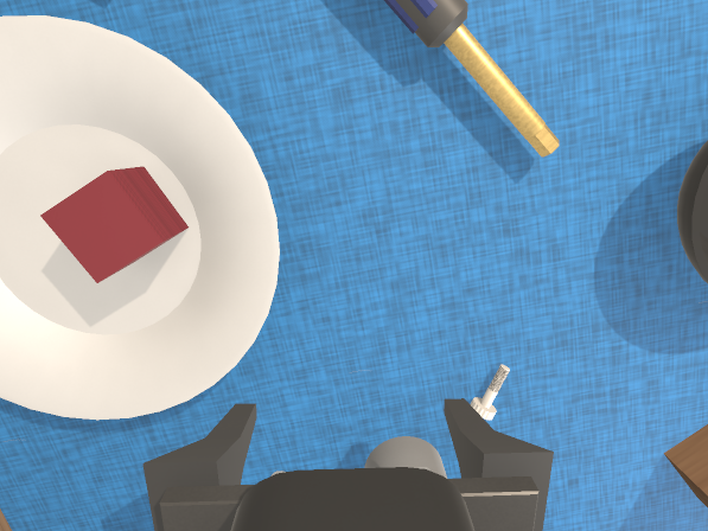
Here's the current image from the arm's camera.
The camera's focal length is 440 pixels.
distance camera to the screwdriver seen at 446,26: 15.4 centimeters
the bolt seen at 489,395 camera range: 20.6 centimeters
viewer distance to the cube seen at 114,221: 15.5 centimeters
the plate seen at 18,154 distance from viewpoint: 17.6 centimeters
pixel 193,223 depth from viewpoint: 18.5 centimeters
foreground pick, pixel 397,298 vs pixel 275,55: Pixel 275,55
